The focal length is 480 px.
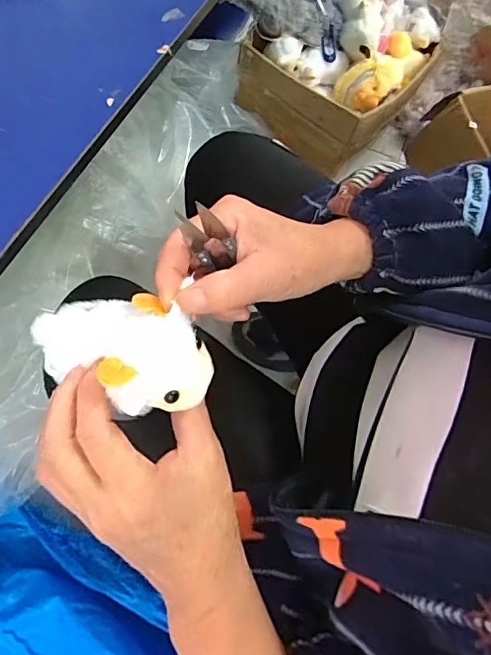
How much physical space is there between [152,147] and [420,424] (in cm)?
51.0

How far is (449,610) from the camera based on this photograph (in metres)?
0.220

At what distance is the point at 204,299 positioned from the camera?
259 millimetres

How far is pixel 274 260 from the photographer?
27.3 cm

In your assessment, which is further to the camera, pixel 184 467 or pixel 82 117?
pixel 82 117

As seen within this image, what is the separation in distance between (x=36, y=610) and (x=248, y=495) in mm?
434

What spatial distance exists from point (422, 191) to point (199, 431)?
0.663ft

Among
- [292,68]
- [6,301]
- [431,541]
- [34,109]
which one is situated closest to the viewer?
[431,541]

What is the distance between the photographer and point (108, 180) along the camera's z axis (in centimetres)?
57.3

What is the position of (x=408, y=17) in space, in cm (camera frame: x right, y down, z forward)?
(29.9, -55.8, 77.4)

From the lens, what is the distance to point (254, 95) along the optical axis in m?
0.801

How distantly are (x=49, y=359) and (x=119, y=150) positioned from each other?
0.381 metres

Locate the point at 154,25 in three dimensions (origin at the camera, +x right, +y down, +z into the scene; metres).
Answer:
(-0.075, -0.253, 0.342)

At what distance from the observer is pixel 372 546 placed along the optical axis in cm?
25.4

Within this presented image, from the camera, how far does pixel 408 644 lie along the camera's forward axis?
23.8 cm

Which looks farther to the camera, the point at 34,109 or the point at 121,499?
the point at 34,109

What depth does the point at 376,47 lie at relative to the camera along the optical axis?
0.721m

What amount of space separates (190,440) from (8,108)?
26.0 centimetres

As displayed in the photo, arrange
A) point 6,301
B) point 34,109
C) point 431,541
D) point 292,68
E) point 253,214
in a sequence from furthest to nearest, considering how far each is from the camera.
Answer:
point 292,68 → point 6,301 → point 34,109 → point 253,214 → point 431,541

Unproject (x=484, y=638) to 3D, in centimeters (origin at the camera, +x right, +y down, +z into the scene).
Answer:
(7.9, 9.9, 21.0)

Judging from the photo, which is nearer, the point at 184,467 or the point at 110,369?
the point at 110,369

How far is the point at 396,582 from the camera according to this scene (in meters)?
0.240

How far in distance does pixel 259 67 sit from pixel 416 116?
40.6 centimetres
